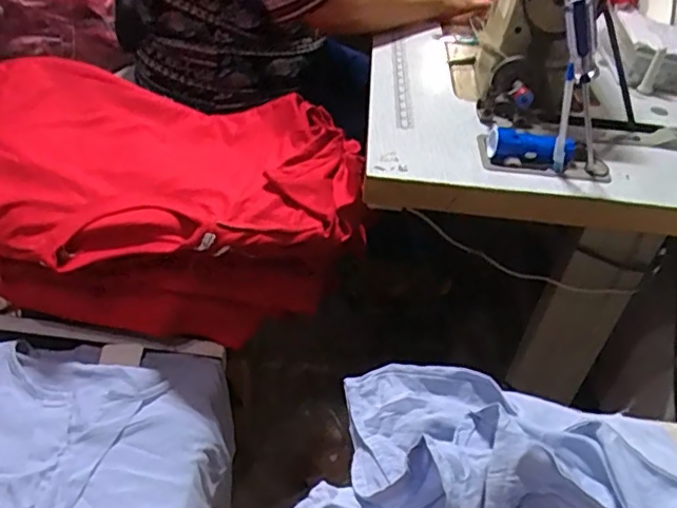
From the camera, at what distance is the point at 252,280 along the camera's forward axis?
77.2cm

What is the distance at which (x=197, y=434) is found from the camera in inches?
27.59

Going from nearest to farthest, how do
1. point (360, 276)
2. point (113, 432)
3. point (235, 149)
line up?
1. point (113, 432)
2. point (235, 149)
3. point (360, 276)

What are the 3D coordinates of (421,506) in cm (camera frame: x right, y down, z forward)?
(4.7, 14.3, 34.5)

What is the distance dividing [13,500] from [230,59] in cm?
73.9

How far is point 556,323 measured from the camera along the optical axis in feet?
3.025

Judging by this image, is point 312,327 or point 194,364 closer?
point 194,364

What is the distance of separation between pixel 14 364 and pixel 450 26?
2.815 ft

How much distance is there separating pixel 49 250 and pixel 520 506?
1.902 feet

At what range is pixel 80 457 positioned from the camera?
65.4cm

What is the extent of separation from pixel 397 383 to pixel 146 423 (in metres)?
0.387

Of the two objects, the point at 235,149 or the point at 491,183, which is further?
the point at 235,149

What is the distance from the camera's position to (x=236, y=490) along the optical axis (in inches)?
41.92

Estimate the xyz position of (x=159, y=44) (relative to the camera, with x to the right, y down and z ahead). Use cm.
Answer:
(-30.8, -36.1, 104.6)

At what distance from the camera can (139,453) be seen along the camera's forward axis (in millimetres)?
672

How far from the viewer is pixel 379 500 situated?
0.344 m

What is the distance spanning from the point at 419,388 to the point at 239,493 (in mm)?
745

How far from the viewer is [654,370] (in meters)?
1.083

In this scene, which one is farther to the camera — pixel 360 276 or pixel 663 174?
pixel 360 276

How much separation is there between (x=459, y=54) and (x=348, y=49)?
34.0 centimetres

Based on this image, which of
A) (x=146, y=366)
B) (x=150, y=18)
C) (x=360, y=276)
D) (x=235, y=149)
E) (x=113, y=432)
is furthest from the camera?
(x=360, y=276)

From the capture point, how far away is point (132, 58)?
4.014ft

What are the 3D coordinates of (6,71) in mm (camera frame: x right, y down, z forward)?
(-458, -253, 838)
